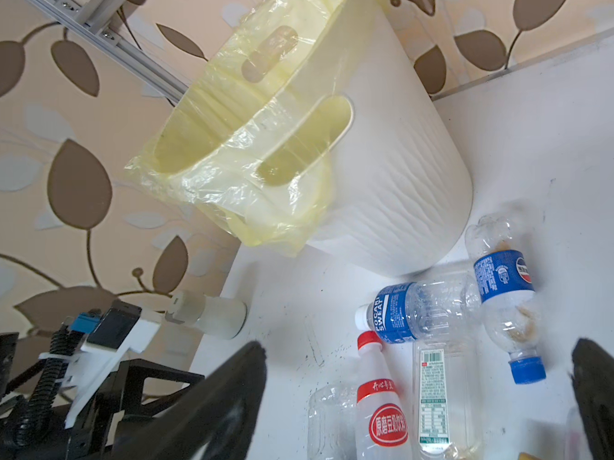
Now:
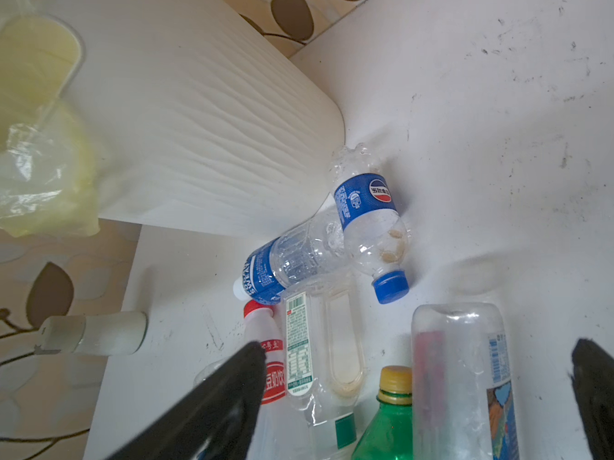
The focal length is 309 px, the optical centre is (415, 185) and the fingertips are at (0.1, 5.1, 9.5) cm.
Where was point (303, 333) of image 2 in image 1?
[440, 391]
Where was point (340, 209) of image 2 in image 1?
[484, 277]
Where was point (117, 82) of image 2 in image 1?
[361, 145]
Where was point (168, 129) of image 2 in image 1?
[373, 182]
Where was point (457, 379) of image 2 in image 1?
out of view
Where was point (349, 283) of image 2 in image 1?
[467, 346]
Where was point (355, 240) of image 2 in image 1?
[493, 311]
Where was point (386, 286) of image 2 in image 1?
[526, 370]
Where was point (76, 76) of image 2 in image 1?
[342, 138]
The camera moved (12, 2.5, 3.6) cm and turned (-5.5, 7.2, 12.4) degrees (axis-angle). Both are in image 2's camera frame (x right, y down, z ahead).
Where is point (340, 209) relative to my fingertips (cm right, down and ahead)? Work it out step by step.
In image 1: (484, 277)
Lens distortion: small
With the camera's turn undone = (484, 277) rotated by (5.5, -7.2, -12.4) degrees = (457, 232)
Disparity in x = 457 - 340 = 117 px
Pixels from centre = 457 - 415 = 42 px
Depth = (focal length · move right - pixels from centre · move ahead) / disparity = (309 · 12 - 42 · 3.6) / 117 = (3708 - 151.2) / 117 = 3556.8 / 117 = 30.4 cm
Right of the camera ≈ -7.4 cm
Down from the camera ≈ 2.1 cm
Offset = (right, down, depth) - fingertips = (-7.4, 2.1, 30.4) - (0.1, 5.1, 9.5) = (-7.5, -3.0, 20.9) cm
Between the fingers? no
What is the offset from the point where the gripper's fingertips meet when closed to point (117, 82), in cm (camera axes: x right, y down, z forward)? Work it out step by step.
In image 1: (361, 145)
Lens distortion: small
With the camera's turn undone = (361, 145) rotated by (5.5, -7.2, -12.4) degrees = (308, 130)
Disparity in x = 308 - 117 = 191 px
Pixels from centre = 308 - 415 = -107 px
Depth = (focal length · move right - pixels from centre · move ahead) / disparity = (309 · 12 - (-107) · 3.6) / 191 = (3708 - (-385.2)) / 191 = 4093.2 / 191 = 21.4 cm
Right of the camera ≈ -20.8 cm
Down from the camera ≈ -6.7 cm
Offset = (right, down, depth) - fingertips = (-20.8, -6.7, 21.4) - (0.1, 5.1, 9.5) = (-20.9, -11.8, 11.9) cm
Between the fingers? no
